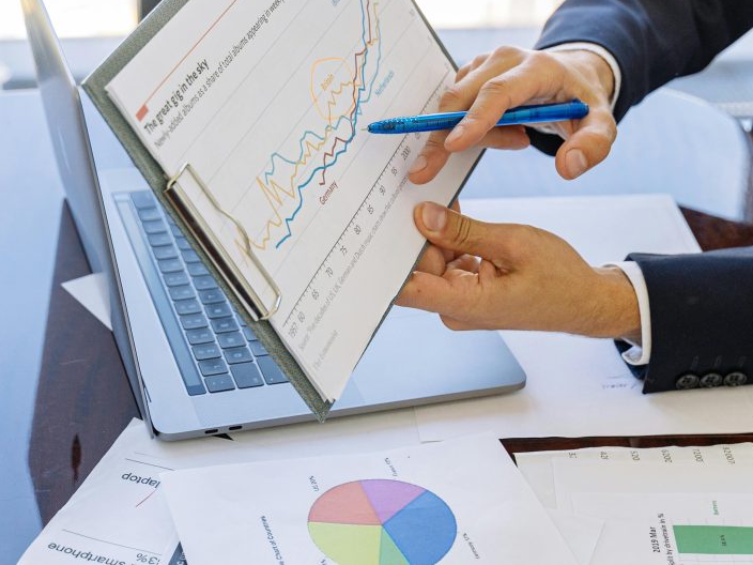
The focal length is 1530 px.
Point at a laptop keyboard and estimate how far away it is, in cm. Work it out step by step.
Position in the image: (197, 310)
Endpoints: (128, 195), (242, 387)
Size in the image = sqrt((242 - 128)^2 + (387 - 195)^2) = 223 px
Real size: about 15.6 cm
Distance = focal length * real size / size in the image = 1530 * 15.6 / 223 = 107.0 cm
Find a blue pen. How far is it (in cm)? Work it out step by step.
Position in the image: (505, 119)
Endpoints: (366, 127), (588, 108)
Size in the image = sqrt((588 - 366)^2 + (127 - 108)^2) = 223 px
Real size: about 15.6 cm
Distance = focal length * real size / size in the image = 1530 * 15.6 / 223 = 107.0 cm
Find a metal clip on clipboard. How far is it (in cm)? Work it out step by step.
Position in the image: (219, 249)
Endpoints: (173, 176), (271, 316)
Size in the image = sqrt((271 - 173)^2 + (316 - 176)^2) = 171 px
Real size: about 9.5 cm
Distance = focal length * real size / size in the image = 1530 * 9.5 / 171 = 85.0 cm
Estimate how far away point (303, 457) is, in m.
0.99
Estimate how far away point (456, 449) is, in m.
1.00
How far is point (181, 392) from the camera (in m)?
1.02
